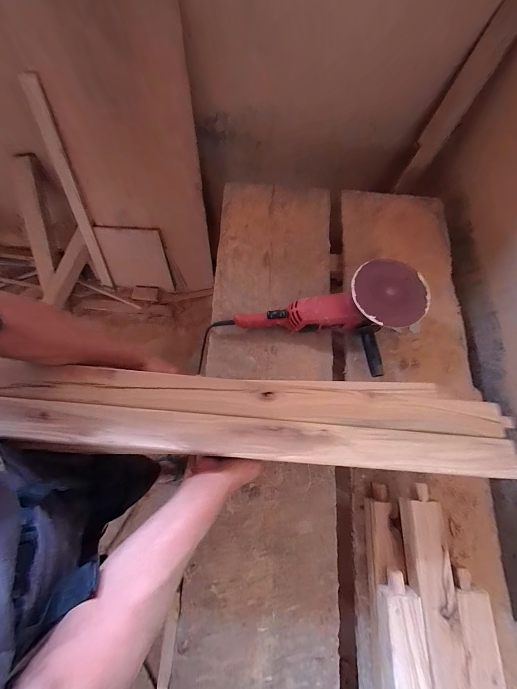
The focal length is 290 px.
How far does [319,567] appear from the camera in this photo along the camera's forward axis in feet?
1.97

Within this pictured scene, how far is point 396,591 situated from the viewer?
51.6 centimetres

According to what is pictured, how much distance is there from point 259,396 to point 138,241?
1227 mm

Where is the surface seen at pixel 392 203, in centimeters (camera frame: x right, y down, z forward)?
(42.6, -44.6, 91.9)

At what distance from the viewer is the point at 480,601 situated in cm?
50.7

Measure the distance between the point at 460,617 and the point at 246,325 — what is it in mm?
687

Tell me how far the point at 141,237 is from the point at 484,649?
5.369 ft

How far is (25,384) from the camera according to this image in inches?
17.64

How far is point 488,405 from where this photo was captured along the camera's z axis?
49.3 cm

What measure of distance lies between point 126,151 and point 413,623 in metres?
1.59

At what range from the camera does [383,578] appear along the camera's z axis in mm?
554

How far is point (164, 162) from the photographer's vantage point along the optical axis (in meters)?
1.11

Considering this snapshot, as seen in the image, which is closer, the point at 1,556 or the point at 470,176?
the point at 1,556

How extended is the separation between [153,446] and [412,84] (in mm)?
1503

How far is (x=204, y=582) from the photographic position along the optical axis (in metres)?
0.58

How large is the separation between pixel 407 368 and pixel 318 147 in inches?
45.70

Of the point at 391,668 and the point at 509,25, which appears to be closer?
the point at 391,668

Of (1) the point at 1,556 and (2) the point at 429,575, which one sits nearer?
(1) the point at 1,556

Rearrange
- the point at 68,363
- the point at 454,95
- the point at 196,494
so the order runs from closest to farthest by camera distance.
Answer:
1. the point at 196,494
2. the point at 68,363
3. the point at 454,95

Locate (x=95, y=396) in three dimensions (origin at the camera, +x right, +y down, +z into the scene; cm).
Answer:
(-25.1, 8.1, 44.7)

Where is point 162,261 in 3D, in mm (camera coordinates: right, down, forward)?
(-483, -418, 1460)

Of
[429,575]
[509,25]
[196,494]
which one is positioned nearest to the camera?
[196,494]

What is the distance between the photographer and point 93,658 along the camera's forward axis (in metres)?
0.27
